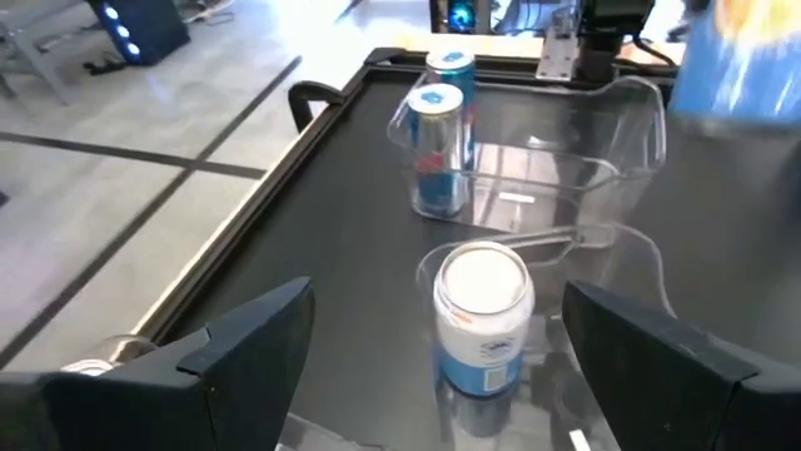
[request] From the wrist camera view, is the silver-white can seen at (482, 283) on the gripper's left side?
[reply] No
[request] Can you confirm the jaws are lined up with the silver-blue can seen at (434, 99) to within 2 cm?
[reply] No
[request] Looking down the gripper's axis, how far ahead of the tips is the silver-blue can seen at (434, 99)? I need it in cm.
[reply] 30.5
[request] Moving forward 6 cm along where it's aimed, does the hand stay short of the silver-white can seen at (482, 283)?
[reply] Yes
